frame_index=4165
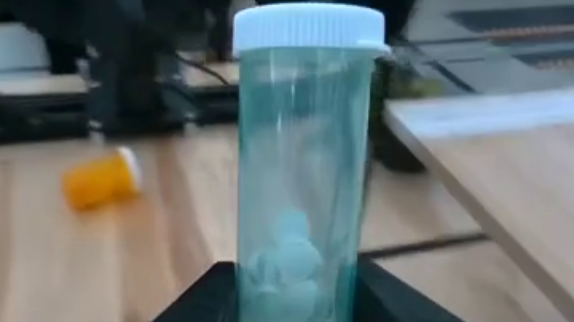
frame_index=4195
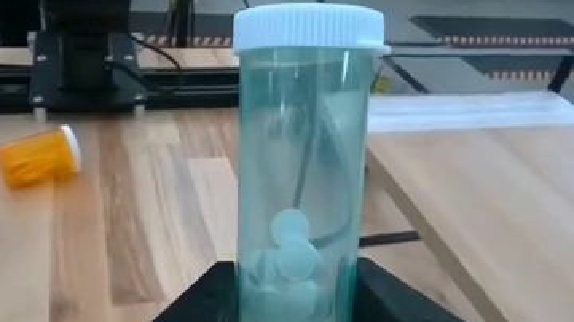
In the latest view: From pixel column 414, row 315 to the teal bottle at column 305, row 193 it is 2.8 cm.
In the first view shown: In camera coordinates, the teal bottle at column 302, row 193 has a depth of 9.4 cm.
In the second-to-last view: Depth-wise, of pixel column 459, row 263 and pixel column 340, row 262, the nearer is pixel column 340, row 262.
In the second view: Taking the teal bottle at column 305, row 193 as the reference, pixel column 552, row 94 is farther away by 33.1 cm.
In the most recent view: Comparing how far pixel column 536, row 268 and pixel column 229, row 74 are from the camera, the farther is pixel column 229, row 74.
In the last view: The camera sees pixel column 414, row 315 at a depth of 8.0 cm.
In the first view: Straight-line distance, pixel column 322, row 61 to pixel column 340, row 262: 3.6 cm.
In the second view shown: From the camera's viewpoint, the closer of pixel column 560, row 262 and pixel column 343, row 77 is pixel column 343, row 77.
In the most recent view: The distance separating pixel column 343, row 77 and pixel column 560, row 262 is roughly 21.2 cm.
